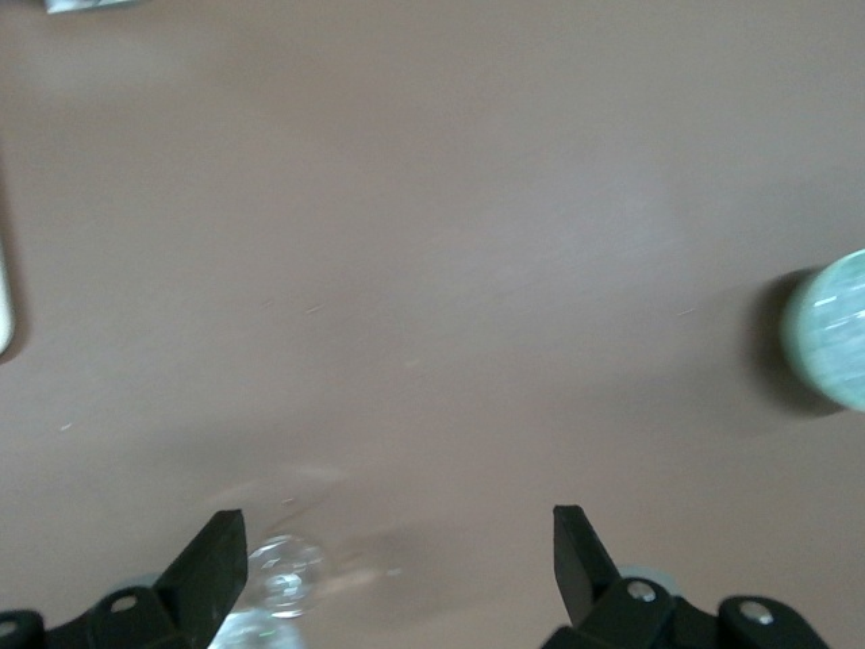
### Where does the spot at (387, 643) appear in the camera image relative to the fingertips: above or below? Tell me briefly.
The spot at (387, 643) appears below the fingertips in the camera image.

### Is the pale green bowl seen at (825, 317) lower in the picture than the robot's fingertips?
No.

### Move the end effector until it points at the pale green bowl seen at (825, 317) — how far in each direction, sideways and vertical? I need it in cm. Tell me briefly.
Slide 33.9 cm to the right and 3.6 cm up.

